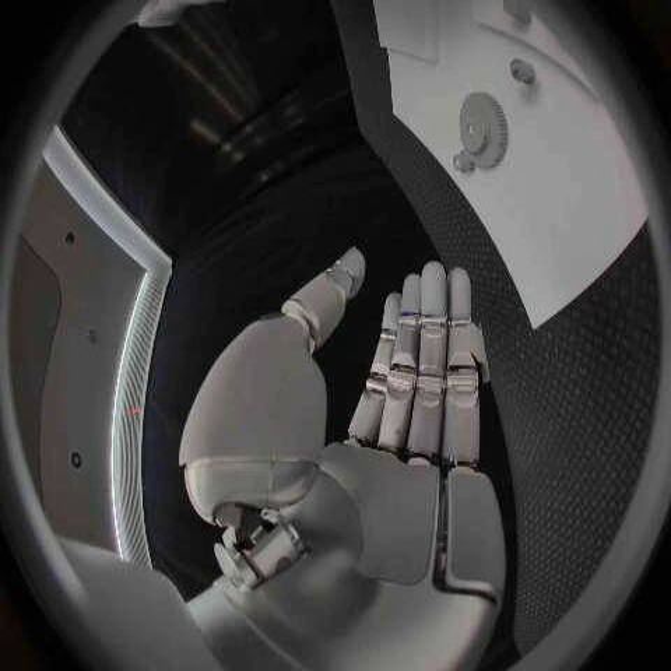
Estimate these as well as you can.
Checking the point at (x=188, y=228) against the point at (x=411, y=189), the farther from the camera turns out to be the point at (x=188, y=228).
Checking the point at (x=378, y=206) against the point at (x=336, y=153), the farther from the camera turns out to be the point at (x=336, y=153).
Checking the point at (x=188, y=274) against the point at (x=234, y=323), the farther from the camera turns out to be the point at (x=188, y=274).
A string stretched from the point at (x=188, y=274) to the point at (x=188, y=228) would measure 294 mm.
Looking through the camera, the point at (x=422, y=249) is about 627 mm away.
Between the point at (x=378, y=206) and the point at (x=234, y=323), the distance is 793 mm.
